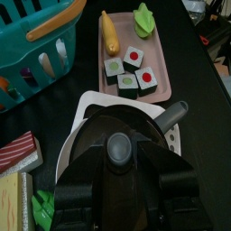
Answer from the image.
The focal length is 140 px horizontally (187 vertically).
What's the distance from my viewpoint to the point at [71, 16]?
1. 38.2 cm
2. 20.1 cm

2. 20.1 cm

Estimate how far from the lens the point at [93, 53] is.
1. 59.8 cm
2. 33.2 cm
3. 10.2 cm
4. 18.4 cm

2. 33.2 cm

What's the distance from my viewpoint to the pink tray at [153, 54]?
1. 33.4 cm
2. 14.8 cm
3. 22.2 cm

1. 33.4 cm

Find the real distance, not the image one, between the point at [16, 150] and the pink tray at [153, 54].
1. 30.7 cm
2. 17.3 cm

1. 30.7 cm

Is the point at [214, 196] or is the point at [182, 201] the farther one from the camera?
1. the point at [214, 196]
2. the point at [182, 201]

1. the point at [214, 196]

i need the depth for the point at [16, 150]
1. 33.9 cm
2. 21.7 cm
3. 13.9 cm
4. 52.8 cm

2. 21.7 cm

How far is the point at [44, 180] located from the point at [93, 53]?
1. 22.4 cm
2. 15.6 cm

1. 22.4 cm

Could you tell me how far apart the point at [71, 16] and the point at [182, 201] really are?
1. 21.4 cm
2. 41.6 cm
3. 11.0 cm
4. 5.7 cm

1. 21.4 cm

